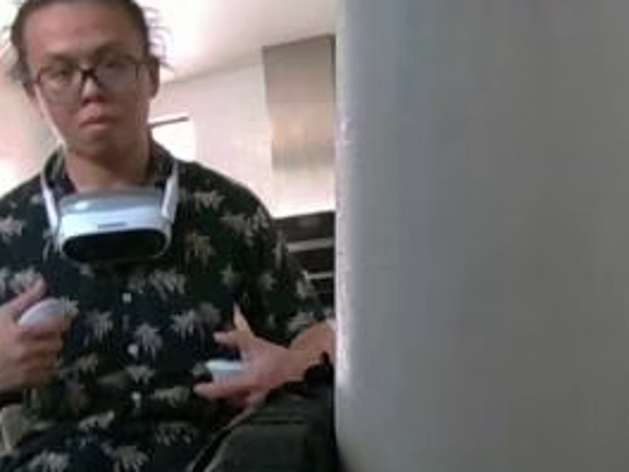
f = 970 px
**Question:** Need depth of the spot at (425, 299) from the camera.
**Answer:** approximately 0.072 meters

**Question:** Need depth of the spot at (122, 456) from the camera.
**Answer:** approximately 1.278 meters

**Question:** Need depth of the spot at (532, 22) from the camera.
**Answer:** approximately 0.069 meters

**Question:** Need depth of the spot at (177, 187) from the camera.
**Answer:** approximately 1.407 meters

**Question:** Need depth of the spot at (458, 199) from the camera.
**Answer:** approximately 0.071 meters

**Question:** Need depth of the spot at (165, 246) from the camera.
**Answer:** approximately 1.357 meters

